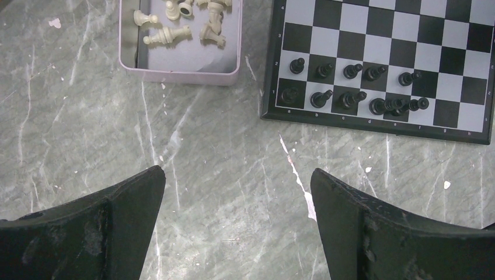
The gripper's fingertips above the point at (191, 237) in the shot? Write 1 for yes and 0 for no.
1.
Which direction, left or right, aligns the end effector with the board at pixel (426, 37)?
Right, that's it.
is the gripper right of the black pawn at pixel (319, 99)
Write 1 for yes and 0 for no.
0
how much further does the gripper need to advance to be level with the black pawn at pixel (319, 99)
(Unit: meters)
Estimated 0.123m.
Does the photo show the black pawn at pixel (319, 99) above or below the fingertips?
In the photo, the black pawn at pixel (319, 99) is above the fingertips.
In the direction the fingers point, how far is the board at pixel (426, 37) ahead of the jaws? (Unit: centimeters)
About 20.2cm.
